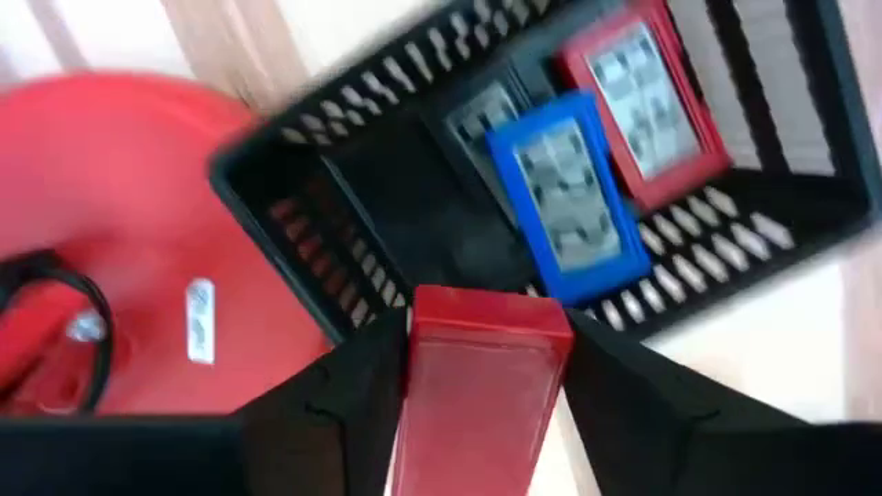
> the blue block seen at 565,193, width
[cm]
3.3 cm
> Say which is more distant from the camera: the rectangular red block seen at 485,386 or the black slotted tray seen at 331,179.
the black slotted tray
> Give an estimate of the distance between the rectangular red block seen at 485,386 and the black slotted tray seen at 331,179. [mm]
104 mm
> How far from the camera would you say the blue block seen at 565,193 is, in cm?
14.5 cm
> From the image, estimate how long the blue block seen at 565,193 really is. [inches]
2.6 in
